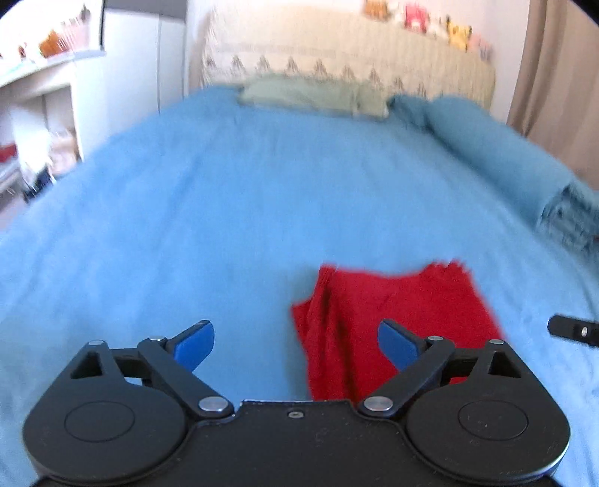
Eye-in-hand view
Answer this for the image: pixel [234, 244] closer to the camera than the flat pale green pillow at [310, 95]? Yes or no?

Yes.

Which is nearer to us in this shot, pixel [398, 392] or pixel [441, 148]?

pixel [398, 392]

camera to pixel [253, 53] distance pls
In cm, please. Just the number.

116.2

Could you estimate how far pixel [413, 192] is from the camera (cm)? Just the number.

55.5

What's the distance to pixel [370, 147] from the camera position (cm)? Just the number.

75.4

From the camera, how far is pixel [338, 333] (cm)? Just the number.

25.0

